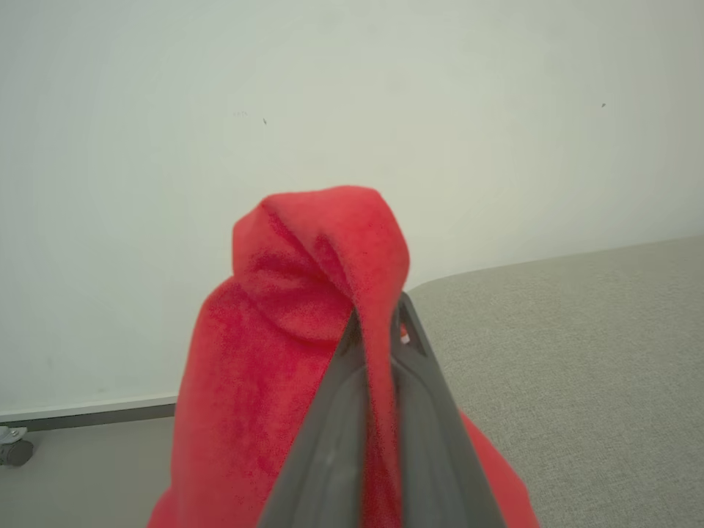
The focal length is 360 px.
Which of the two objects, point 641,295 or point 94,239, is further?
point 94,239

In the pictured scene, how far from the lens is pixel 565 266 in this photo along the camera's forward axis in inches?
18.45

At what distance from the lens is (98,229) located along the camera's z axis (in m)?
0.704

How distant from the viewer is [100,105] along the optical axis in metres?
0.623

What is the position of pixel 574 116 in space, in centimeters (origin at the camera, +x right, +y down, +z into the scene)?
(37.5, -25.3, 56.7)

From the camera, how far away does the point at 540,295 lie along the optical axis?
410 mm

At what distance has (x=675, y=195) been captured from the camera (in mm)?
597

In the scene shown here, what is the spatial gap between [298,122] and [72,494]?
85.8cm

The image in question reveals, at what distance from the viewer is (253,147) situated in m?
0.630

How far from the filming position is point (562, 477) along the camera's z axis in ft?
0.705

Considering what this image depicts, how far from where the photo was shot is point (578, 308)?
36.7cm

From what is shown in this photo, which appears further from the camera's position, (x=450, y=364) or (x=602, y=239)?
(x=602, y=239)

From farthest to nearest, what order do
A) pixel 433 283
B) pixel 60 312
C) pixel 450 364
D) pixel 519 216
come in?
pixel 60 312 → pixel 519 216 → pixel 433 283 → pixel 450 364

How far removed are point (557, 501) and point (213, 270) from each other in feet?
2.197

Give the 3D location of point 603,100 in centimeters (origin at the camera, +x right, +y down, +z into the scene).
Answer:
(42.0, -27.7, 55.4)

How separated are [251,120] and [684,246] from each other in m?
0.689

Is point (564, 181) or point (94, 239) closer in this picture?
point (564, 181)

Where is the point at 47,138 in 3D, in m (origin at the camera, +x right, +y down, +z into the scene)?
(-0.512, -0.210, 0.648)

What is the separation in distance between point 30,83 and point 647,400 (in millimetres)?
925

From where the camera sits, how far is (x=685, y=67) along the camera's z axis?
0.523 metres

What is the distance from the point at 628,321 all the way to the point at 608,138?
0.407 meters

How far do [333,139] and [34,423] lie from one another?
1001 mm

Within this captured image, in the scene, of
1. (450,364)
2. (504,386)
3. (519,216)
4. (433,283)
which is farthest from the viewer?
(519,216)
